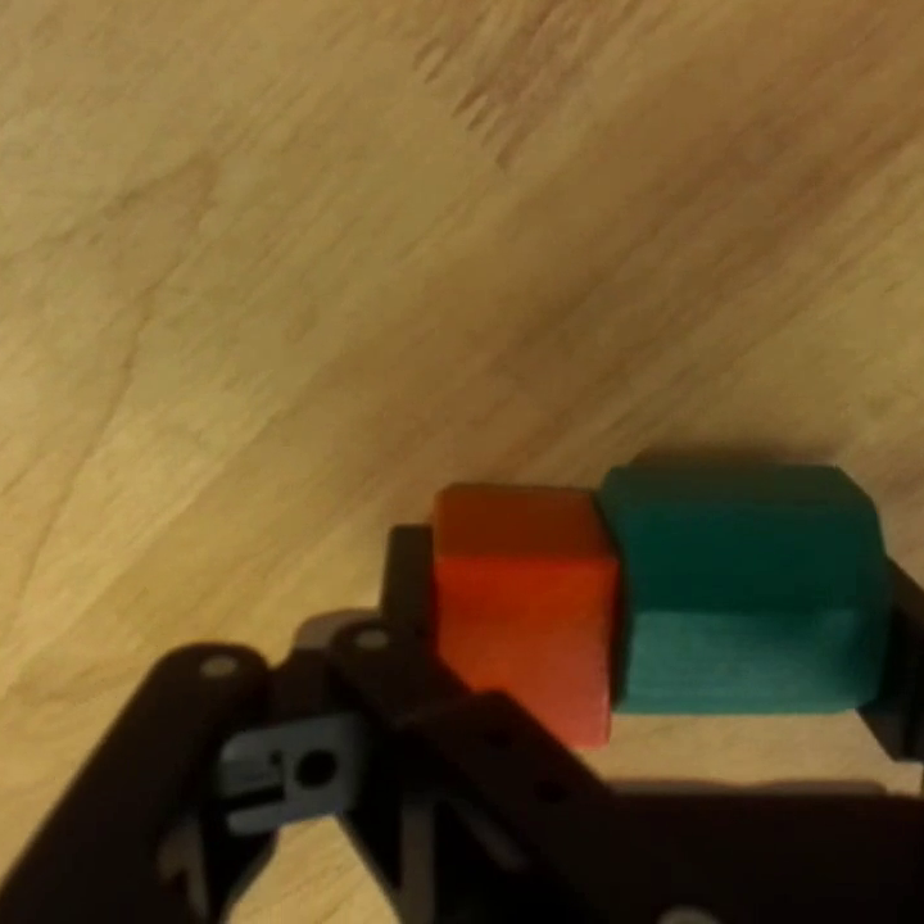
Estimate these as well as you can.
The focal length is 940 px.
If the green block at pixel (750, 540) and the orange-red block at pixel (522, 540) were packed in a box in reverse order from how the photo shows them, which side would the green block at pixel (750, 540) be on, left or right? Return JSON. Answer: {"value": "left"}
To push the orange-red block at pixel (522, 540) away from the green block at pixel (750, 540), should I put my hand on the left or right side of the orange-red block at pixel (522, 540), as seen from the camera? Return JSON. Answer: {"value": "right"}
